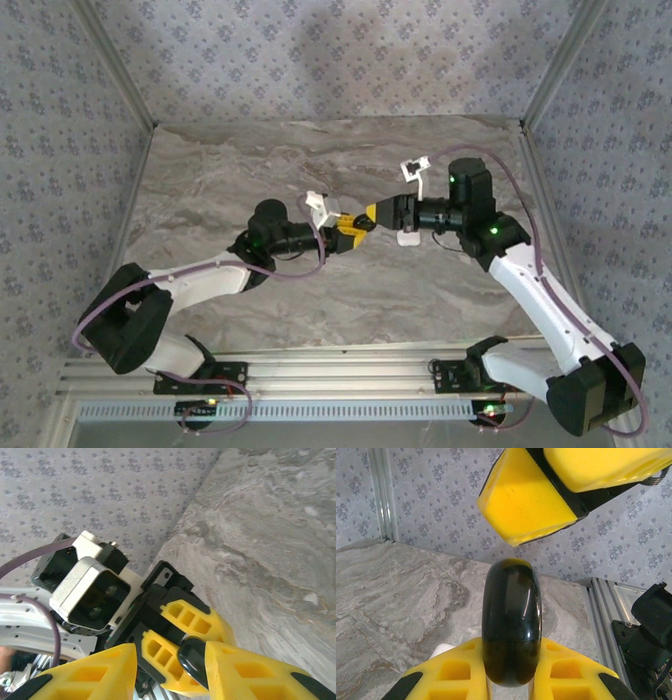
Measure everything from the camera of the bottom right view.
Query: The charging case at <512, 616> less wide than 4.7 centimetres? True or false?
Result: true
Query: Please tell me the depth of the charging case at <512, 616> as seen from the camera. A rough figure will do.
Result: 6 centimetres from the camera.
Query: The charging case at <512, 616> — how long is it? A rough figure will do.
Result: I'd guess 4 centimetres.
